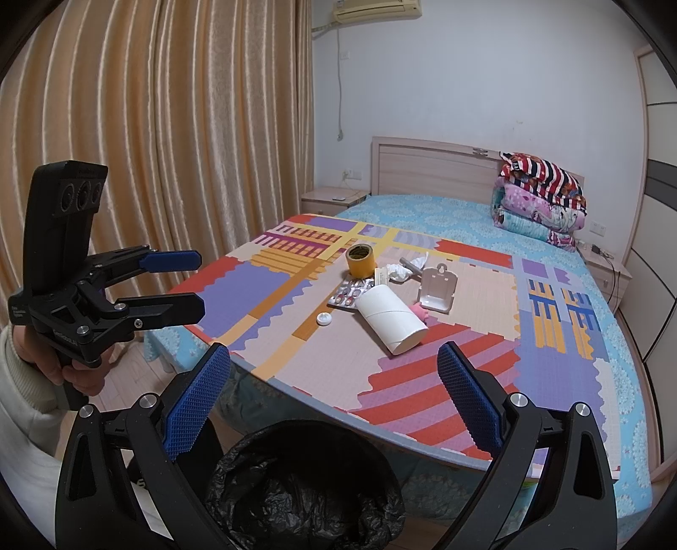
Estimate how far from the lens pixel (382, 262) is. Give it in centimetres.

About 50.0 cm

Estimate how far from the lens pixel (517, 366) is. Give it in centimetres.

About 26.4 cm

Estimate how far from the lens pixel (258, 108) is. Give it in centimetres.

About 150.6 cm

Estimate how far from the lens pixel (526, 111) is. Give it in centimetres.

About 122.3 cm

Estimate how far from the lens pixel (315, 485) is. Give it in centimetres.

About 34.3 cm

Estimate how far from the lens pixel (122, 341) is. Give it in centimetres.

About 9.7 cm

